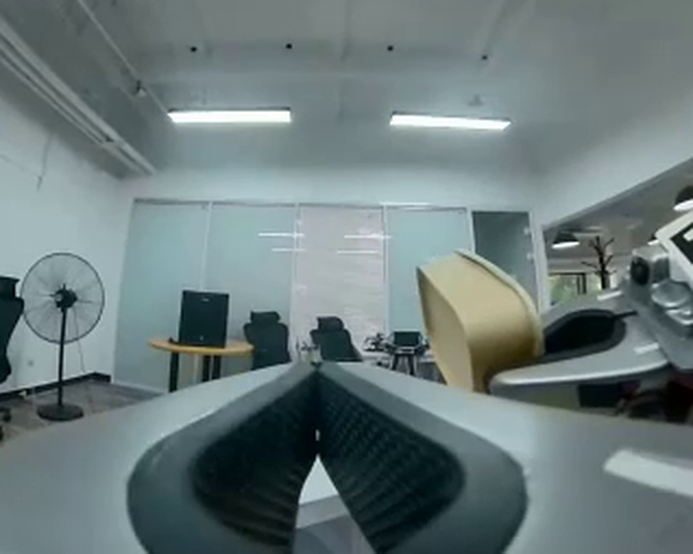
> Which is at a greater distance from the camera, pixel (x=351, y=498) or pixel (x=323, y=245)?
pixel (x=323, y=245)
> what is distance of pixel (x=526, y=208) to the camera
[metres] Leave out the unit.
4.32
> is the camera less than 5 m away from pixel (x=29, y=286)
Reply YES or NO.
YES.
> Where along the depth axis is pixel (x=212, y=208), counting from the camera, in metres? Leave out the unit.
3.97
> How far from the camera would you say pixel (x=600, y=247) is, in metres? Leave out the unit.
3.02
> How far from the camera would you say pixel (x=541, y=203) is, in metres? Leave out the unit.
4.30
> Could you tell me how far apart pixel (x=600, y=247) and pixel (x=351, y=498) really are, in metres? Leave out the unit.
3.97
